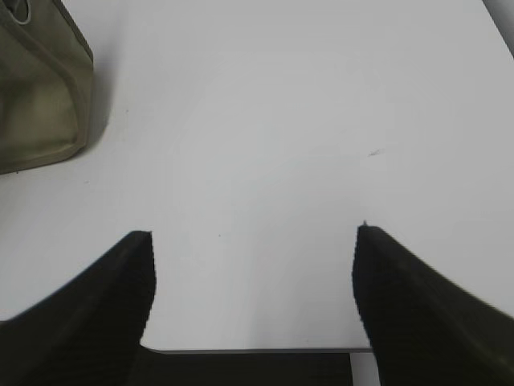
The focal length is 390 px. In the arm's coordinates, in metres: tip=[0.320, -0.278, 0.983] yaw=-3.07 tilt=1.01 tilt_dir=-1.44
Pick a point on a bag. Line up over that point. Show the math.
Bag: at (45, 52)
Where the gripper would land: (282, 367)
Gap right in the image: about -0.187 m
Gap up in the image: about 0.241 m
Image right, in the arm's axes = (cos(yaw), sin(yaw)) = (cos(-3.07), sin(-3.07)) = (-0.997, -0.072)
Image up, in the arm's axes = (-sin(yaw), cos(yaw)) = (0.072, -0.997)
Move = gap right * image right + gap up * image up = -0.187 * (-0.997, -0.072) + 0.241 * (0.072, -0.997) = (0.204, -0.227) m
Goal = tip + move = (0.320, -0.278) + (0.204, -0.227) = (0.524, -0.505) m
Length of the move = sqrt(0.204^2 + (-0.227)^2) = 0.305 m
Lined up to begin with (within 0.02 m)? 0.305 >= 0.02, so no
